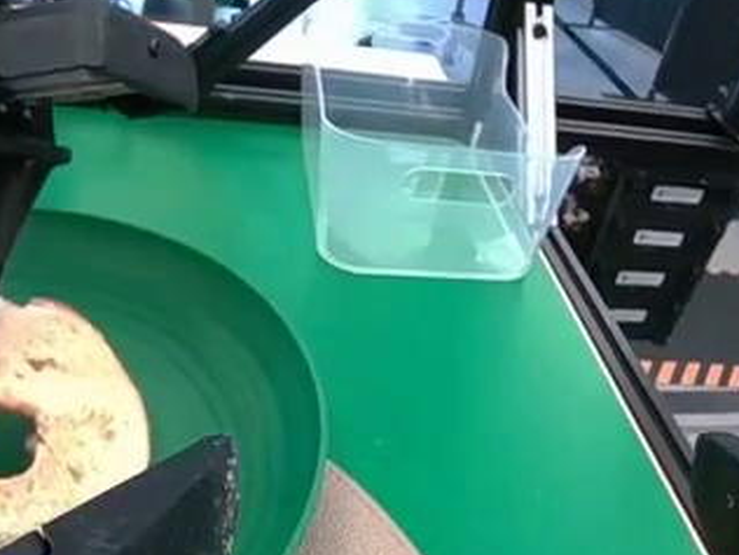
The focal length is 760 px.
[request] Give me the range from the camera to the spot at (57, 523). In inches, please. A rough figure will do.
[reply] About 3 in
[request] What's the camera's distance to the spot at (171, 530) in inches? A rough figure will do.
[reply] About 3 in
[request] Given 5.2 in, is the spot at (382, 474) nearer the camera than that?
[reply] No
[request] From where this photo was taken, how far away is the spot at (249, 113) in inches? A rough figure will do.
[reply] About 22 in
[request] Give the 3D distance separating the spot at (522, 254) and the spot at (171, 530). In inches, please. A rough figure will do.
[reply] About 14 in
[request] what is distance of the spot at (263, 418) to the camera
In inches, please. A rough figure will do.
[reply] About 11 in
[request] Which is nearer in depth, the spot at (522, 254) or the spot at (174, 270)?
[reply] The spot at (174, 270)
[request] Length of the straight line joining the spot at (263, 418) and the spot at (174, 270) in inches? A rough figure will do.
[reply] About 3 in
